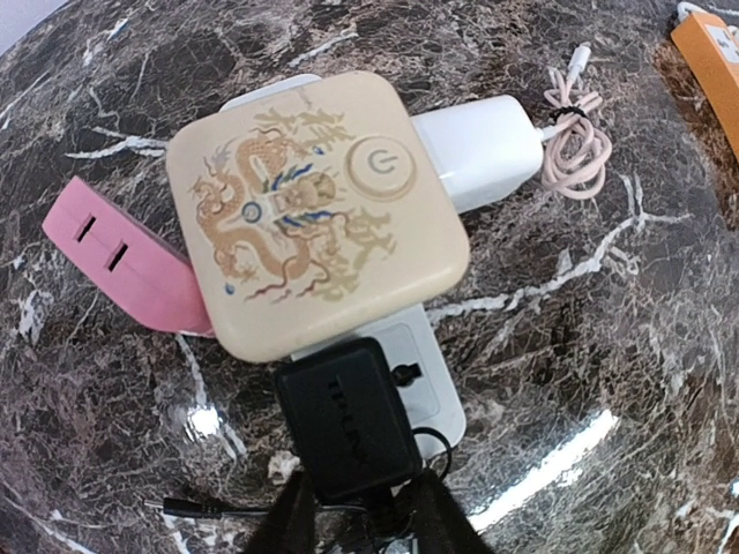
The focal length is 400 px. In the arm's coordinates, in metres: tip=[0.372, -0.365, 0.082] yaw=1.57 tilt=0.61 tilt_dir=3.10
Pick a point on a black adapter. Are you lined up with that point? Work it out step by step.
Black adapter: pixel (340, 398)
Going straight down, the gripper lands at: (369, 488)
Gap right in the image ≈ -0.006 m
Gap up in the image ≈ 0.026 m
Image right, in the arm's axes = (cos(yaw), sin(yaw)) = (cos(1.57), sin(1.57)) = (0.001, 1.000)
Image up, in the arm's axes = (-sin(yaw), cos(yaw)) = (-1.000, 0.001)
Move = gap right * image right + gap up * image up = -0.006 * (0.001, 1.000) + 0.026 * (-1.000, 0.001) = (-0.026, -0.006) m
Goal = tip + move = (0.372, -0.365) + (-0.026, -0.006) = (0.346, -0.371) m
Distance to move = sqrt((-0.026)^2 + (-0.006)^2) = 0.027 m
Lined up (within 0.02 m)? 0.027 >= 0.02, so no
